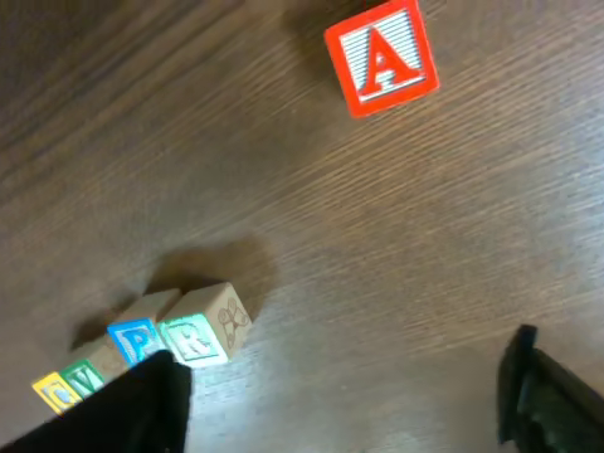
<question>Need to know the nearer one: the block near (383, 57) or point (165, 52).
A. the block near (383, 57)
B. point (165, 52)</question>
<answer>A</answer>
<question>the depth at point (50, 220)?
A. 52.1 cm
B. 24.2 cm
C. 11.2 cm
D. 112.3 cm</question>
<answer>B</answer>
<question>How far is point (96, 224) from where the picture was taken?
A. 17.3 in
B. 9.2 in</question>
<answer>B</answer>
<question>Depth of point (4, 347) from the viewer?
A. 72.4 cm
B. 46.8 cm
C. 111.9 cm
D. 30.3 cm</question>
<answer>D</answer>
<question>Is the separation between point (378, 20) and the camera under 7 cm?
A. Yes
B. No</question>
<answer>B</answer>
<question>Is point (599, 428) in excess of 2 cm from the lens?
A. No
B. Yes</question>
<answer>B</answer>
